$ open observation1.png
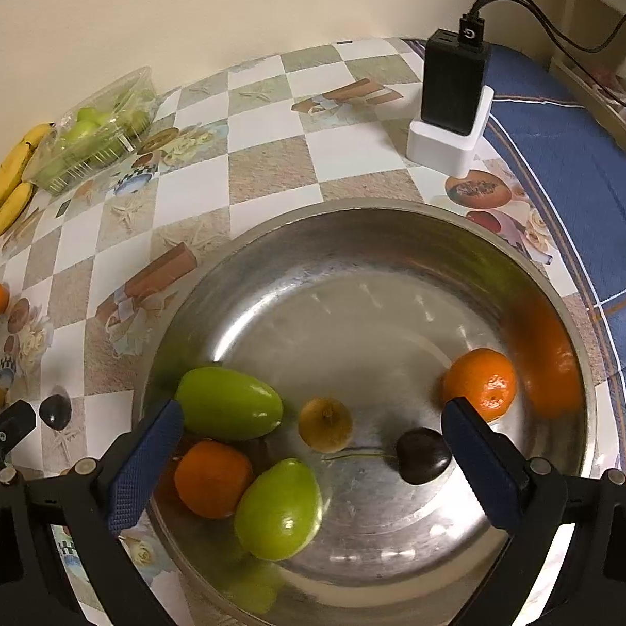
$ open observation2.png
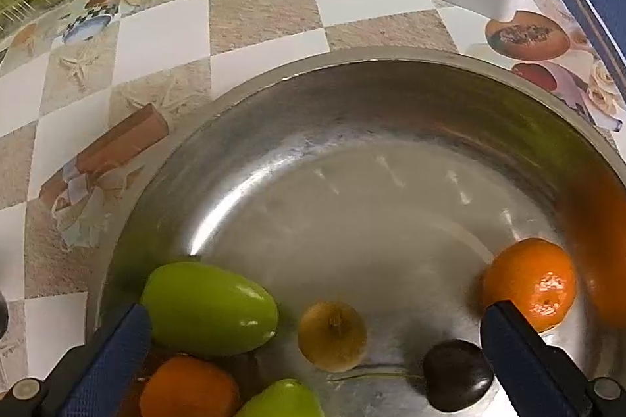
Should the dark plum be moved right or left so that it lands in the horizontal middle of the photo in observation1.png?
left
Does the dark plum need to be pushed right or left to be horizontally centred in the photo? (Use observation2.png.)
left
